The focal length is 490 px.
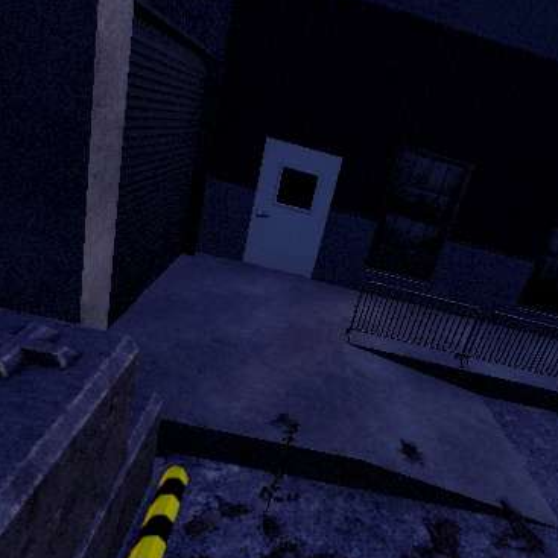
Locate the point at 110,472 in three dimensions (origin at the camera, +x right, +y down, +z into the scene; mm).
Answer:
(-1029, 1199, 2910)

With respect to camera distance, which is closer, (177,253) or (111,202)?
(111,202)

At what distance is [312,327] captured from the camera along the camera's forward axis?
790 cm

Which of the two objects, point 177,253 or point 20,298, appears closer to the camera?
point 20,298

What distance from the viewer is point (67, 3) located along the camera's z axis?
3.63 metres

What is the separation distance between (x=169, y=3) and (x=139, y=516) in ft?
17.1

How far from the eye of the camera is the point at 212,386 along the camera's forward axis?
5.49 meters

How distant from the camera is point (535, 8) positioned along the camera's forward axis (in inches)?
351

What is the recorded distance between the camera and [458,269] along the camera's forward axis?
403 inches

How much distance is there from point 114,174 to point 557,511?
592 cm

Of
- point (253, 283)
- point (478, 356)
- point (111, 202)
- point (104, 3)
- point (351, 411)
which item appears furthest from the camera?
point (253, 283)

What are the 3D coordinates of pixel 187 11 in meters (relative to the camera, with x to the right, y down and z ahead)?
(-1.06, -3.13, 6.54)

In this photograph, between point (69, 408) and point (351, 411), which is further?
point (351, 411)

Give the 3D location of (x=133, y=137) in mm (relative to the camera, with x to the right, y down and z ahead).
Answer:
(-1625, -1528, 5969)

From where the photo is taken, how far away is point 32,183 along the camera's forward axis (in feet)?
13.0

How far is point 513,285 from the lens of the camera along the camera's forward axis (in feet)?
33.6

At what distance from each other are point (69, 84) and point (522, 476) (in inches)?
245

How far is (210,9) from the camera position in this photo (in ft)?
25.3

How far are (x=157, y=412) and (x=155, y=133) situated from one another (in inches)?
160

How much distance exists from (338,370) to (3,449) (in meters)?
5.12

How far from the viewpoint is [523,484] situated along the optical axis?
5.49 m

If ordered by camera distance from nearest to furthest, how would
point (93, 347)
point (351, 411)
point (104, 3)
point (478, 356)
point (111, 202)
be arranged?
point (93, 347), point (104, 3), point (111, 202), point (351, 411), point (478, 356)

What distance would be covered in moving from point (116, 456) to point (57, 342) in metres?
0.81
